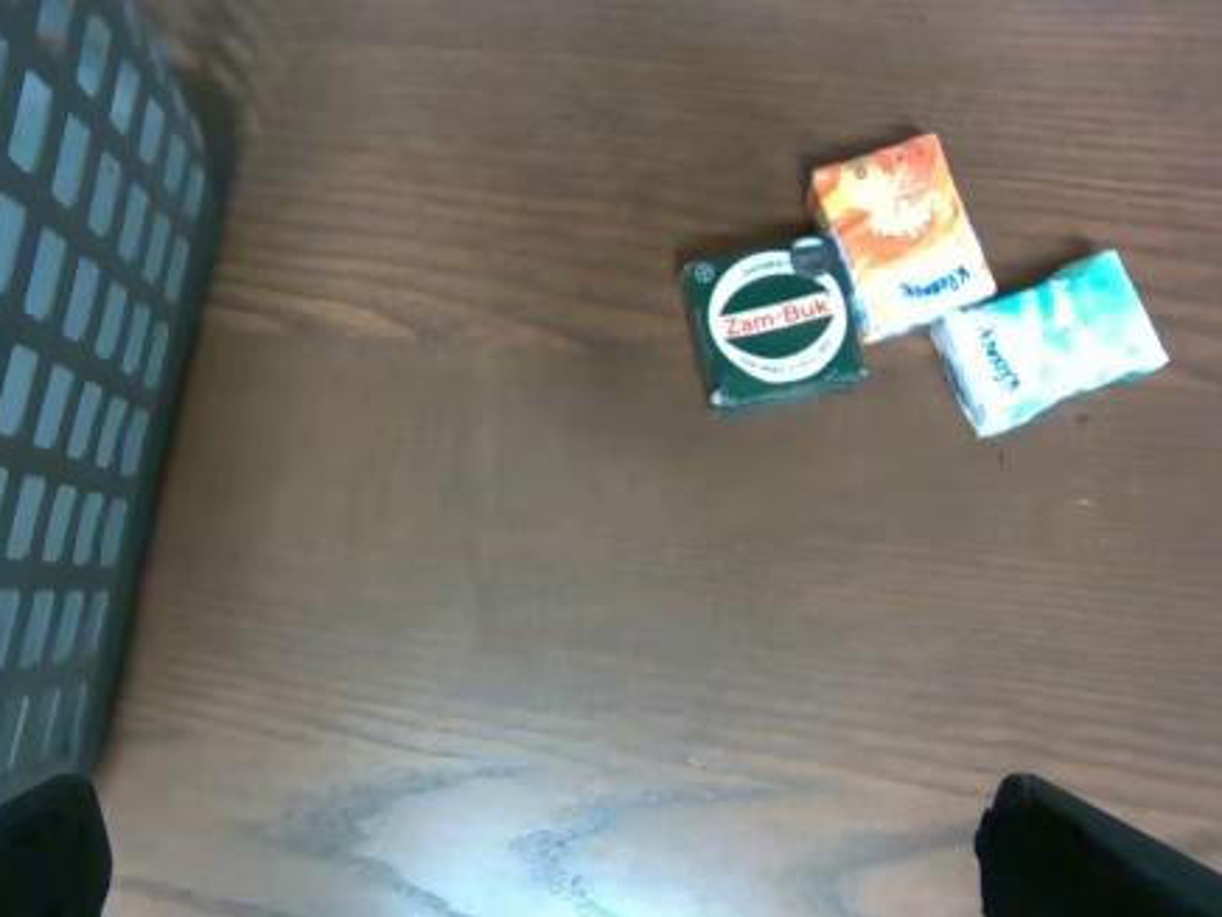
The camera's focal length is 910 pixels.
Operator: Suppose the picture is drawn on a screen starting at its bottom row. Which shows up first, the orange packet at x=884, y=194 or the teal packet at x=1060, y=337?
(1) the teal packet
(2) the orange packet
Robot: (1) the teal packet
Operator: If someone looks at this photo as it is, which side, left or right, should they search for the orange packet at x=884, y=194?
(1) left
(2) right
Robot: (2) right
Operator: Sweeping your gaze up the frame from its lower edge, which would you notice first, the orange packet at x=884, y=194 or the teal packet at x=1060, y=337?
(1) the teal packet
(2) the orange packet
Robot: (1) the teal packet
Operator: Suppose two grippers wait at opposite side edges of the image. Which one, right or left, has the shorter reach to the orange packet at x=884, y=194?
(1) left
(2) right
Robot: (2) right
